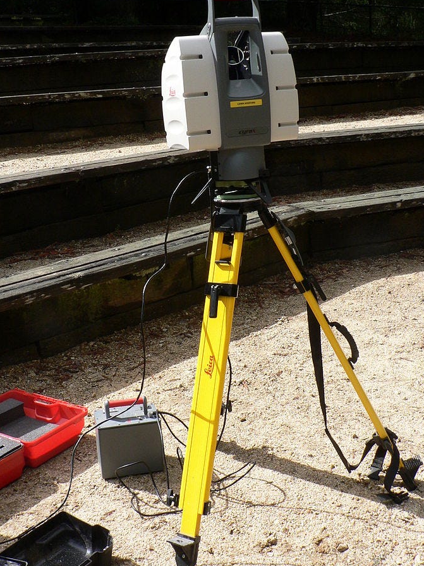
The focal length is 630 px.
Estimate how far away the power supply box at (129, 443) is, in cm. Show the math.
Opposite edges: (124, 399), (133, 475)
True size ≈ 23.2 cm
Size in pixels = √((133 - 124)² + (475 - 399)²) = 77 px
Depth = focal length · true size / size in pixels = 630 · 23.2 / 77 = 189.8 cm
